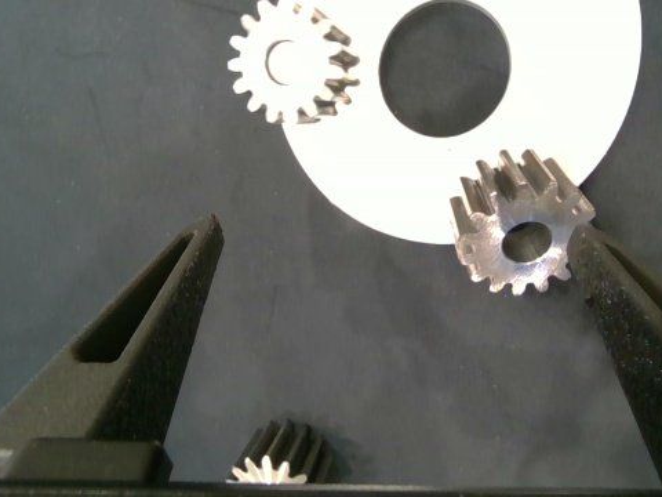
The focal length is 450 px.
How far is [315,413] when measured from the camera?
9.46 inches

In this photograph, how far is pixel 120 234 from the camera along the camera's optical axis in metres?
0.241

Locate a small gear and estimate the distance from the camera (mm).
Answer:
[523,225], 150 mm

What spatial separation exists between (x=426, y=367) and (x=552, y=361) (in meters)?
0.058

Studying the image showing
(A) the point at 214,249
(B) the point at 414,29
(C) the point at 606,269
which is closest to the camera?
(C) the point at 606,269

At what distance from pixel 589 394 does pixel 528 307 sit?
0.051m

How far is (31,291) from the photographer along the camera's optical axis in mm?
269

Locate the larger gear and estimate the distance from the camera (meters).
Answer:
[290, 62], 0.153 meters

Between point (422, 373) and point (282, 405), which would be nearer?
point (422, 373)

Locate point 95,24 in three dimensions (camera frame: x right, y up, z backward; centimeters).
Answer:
(-10.9, 10.4, -21.3)

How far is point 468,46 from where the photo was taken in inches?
6.74

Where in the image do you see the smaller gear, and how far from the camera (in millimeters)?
(284, 457), 225 millimeters

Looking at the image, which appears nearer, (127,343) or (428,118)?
(127,343)

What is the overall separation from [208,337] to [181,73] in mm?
133

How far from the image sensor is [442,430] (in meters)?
0.223

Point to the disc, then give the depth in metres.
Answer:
(579, 95), 0.158 metres

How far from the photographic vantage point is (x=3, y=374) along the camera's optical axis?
0.968 ft

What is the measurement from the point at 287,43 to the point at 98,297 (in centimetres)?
18.3

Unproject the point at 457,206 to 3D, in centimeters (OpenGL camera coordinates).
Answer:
(4.7, 1.6, -16.3)

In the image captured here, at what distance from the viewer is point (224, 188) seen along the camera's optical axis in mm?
217

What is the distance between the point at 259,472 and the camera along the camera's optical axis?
0.215 m
